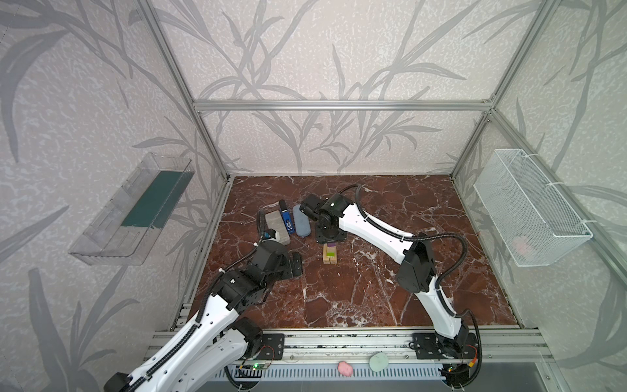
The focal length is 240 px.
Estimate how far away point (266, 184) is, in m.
1.213
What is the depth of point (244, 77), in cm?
90.1
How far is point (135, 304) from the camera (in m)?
0.709
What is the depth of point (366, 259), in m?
0.947
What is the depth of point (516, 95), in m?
0.878
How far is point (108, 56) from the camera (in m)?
0.628
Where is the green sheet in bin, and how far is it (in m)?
(159, 201), 0.657 m
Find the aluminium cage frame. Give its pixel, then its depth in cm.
(616, 250), 56.2 cm
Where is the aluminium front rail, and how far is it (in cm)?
(352, 347), 76.6 cm
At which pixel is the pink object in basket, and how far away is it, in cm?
(519, 242), 77.1 cm
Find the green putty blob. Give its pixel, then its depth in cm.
(378, 362), 70.5 cm
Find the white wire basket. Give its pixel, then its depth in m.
(545, 234), 0.613 m
